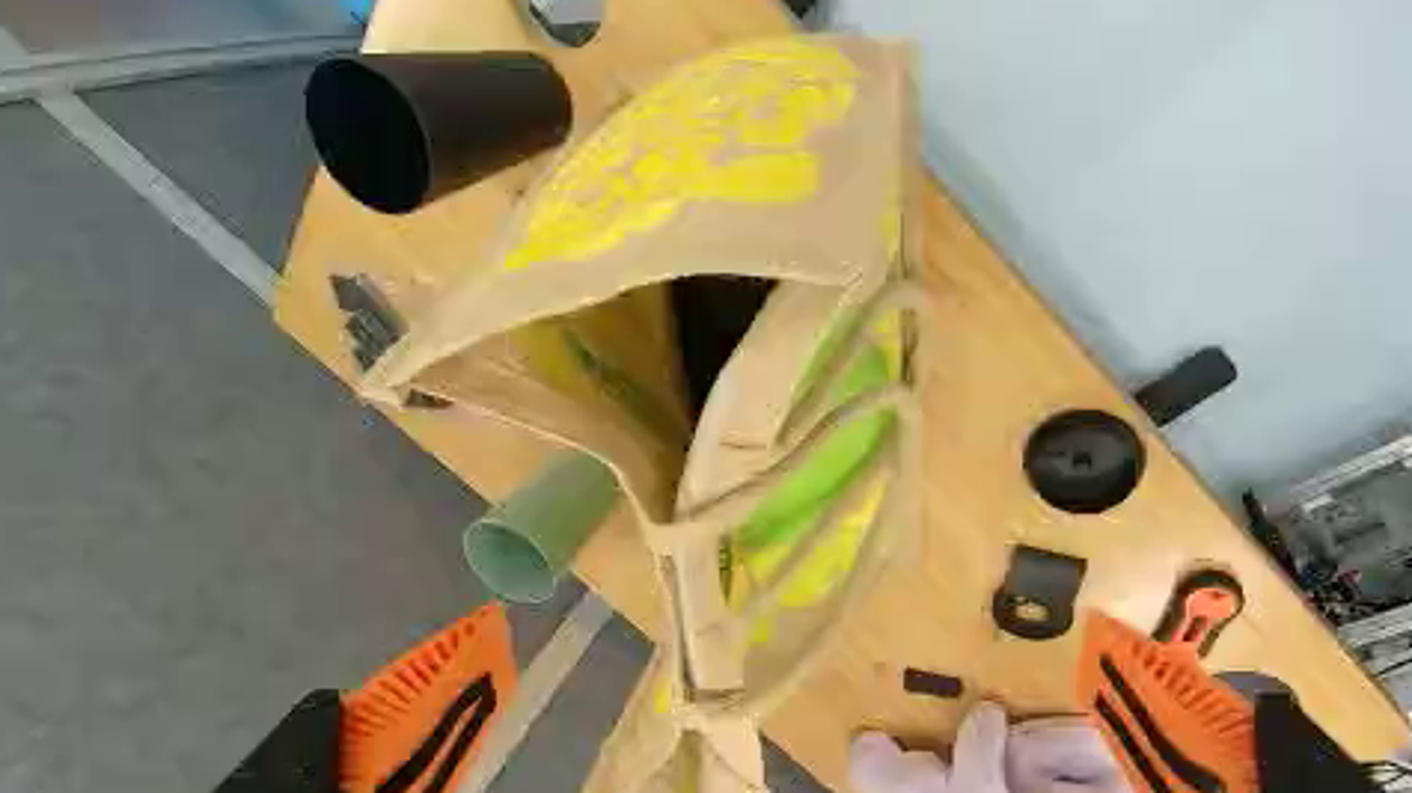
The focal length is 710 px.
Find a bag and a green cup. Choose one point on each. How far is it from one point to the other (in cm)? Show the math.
Bag: at (762, 161), depth ≈ 29.1 cm
Green cup: at (533, 533), depth ≈ 58.9 cm
Gap in the image plane ≈ 26.9 cm
Depth gap = 58.9 − 29.1 = 29.8 cm
Straight-line distance = √(gap in the image plane² + depth gap²) = √(26.9² + 29.8²) = 40.1 cm
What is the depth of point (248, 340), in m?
0.787
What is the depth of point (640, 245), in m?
0.256
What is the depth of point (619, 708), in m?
0.853
